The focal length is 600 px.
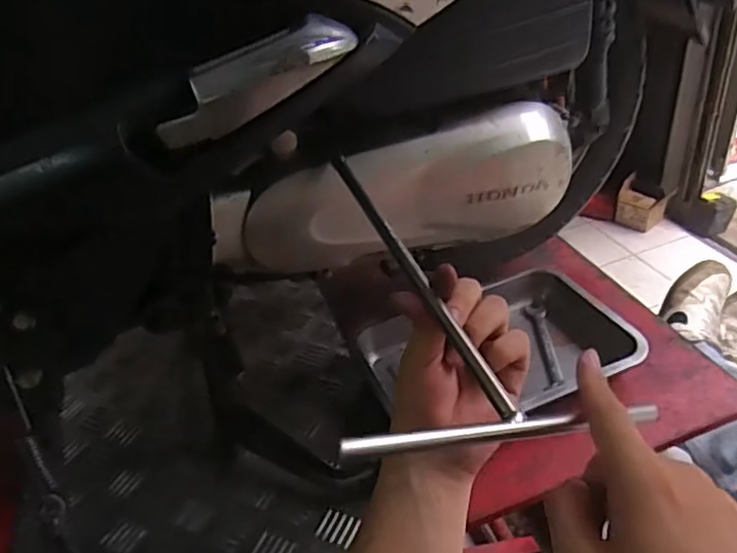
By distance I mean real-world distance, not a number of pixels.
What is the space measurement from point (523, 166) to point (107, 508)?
56.2cm

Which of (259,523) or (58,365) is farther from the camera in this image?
(259,523)

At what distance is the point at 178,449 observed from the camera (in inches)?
27.94

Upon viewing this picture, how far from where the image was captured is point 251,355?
81.2 centimetres

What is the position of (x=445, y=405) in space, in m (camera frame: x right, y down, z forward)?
(0.048, 0.081, 0.381)

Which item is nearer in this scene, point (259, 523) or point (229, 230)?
point (229, 230)

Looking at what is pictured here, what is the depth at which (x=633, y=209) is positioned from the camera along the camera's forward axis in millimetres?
1871

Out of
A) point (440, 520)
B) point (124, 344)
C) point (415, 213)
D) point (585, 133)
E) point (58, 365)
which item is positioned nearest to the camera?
point (440, 520)

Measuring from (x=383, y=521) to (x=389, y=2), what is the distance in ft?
1.093

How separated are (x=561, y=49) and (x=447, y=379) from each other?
33.3 centimetres

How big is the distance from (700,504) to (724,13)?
5.550 ft

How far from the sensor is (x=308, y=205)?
0.497 m

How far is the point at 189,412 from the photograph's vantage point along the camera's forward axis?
2.439ft

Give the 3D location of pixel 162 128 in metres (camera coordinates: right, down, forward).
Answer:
(-0.123, -0.089, 0.361)

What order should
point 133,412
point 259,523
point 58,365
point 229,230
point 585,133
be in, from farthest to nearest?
1. point 133,412
2. point 585,133
3. point 259,523
4. point 229,230
5. point 58,365

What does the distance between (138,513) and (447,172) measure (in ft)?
1.583

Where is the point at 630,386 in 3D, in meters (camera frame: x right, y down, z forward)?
(0.305, 0.129, 0.708)

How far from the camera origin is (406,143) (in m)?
0.517

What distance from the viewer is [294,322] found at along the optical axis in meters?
0.878

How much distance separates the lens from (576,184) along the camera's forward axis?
2.689 ft

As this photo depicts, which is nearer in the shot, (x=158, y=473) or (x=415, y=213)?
(x=415, y=213)

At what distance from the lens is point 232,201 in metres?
0.487

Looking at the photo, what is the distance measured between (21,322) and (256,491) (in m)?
0.301
